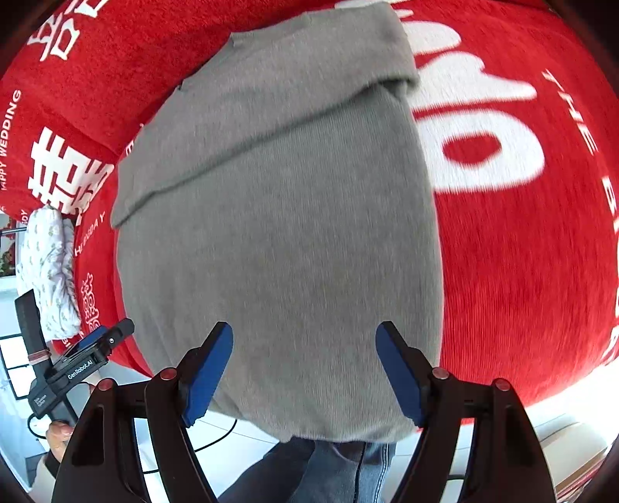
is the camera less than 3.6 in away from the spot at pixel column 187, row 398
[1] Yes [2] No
[1]

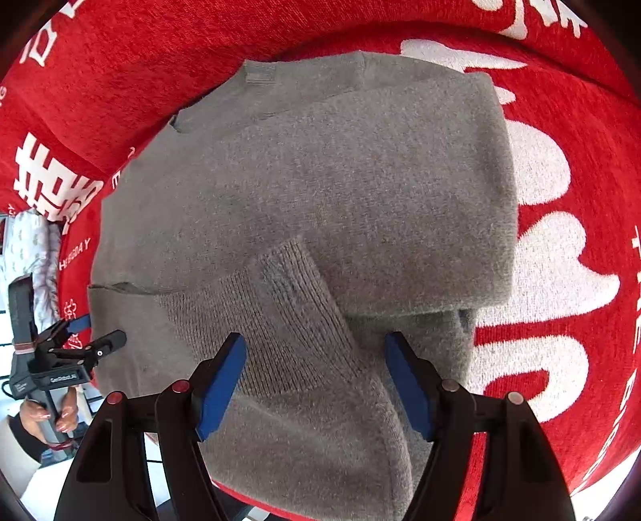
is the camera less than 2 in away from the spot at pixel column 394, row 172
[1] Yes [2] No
[2]

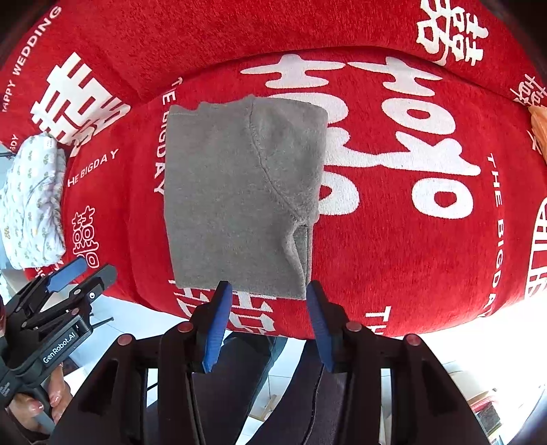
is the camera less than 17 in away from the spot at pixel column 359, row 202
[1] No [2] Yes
[2]

